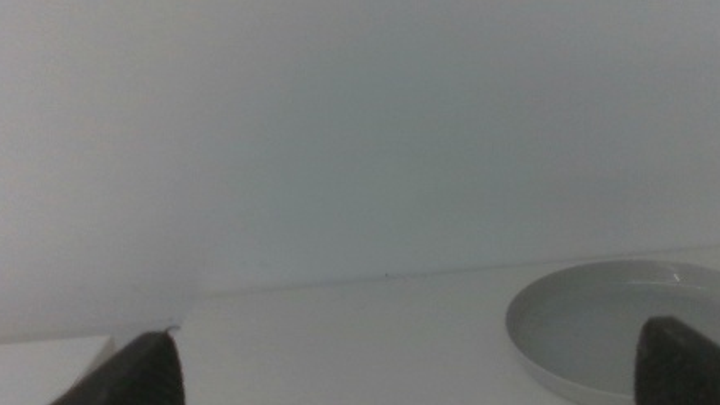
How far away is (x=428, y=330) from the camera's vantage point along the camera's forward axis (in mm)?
565

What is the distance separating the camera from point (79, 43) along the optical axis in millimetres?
604

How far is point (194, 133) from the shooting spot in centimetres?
62.6

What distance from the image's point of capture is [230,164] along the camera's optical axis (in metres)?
0.635

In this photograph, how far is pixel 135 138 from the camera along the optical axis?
2.067 ft

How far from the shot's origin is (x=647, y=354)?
111 millimetres

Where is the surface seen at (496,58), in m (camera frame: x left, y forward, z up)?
(-0.110, 0.592, 0.116)

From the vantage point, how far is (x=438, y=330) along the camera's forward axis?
22.17 inches

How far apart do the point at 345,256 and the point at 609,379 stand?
267mm

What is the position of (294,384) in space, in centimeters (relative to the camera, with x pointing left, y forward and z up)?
(4.5, 52.0, -12.7)

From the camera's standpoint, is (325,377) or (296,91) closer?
(325,377)

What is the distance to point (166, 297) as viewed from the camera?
683 millimetres

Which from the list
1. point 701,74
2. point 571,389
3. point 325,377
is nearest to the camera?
point 571,389

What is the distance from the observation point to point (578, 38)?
1.914 feet

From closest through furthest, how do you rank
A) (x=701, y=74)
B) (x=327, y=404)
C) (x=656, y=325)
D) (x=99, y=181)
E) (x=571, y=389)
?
(x=656, y=325) → (x=571, y=389) → (x=327, y=404) → (x=701, y=74) → (x=99, y=181)

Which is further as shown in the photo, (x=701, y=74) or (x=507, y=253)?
(x=507, y=253)

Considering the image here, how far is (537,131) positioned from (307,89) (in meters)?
0.194

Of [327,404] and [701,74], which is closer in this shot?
[327,404]

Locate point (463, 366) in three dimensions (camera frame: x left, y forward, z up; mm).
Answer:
(-71, 511, -113)

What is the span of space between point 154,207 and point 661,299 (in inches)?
16.58

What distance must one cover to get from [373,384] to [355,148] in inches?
8.15

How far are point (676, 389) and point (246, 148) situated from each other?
0.550m

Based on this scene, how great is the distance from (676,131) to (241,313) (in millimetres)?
395
